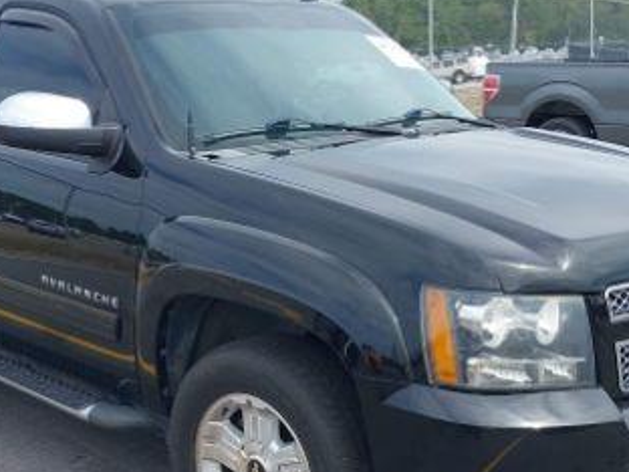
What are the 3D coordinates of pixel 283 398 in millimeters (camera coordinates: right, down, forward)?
(-90, 466, 3182)

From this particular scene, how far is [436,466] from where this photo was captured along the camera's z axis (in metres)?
2.95

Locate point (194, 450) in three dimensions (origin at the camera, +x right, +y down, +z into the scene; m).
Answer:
(-0.38, 0.69, 3.53)

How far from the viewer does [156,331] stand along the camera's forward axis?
3.65 metres

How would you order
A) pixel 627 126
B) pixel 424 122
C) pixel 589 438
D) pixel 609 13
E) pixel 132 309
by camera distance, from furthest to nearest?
1. pixel 609 13
2. pixel 627 126
3. pixel 424 122
4. pixel 132 309
5. pixel 589 438

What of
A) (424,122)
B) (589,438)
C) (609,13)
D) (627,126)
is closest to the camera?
(589,438)

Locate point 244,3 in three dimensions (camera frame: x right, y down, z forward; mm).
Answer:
(-283, -938, 4574)

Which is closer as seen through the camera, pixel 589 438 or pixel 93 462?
pixel 589 438

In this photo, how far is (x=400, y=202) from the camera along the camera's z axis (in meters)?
3.28

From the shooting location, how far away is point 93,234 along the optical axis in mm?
3867

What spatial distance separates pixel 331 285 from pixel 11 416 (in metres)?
2.55

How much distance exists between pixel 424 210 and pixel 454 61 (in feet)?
55.1

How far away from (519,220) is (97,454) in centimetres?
226

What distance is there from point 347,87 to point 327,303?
1.56 m

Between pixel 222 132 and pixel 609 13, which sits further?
pixel 609 13

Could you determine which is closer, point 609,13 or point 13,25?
point 13,25

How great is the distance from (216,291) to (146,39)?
116cm

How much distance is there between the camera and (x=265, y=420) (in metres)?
3.33

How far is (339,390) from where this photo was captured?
318 centimetres

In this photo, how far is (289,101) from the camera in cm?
415

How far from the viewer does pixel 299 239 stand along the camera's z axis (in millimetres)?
3230

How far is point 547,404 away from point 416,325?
0.40 metres

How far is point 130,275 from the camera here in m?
3.74
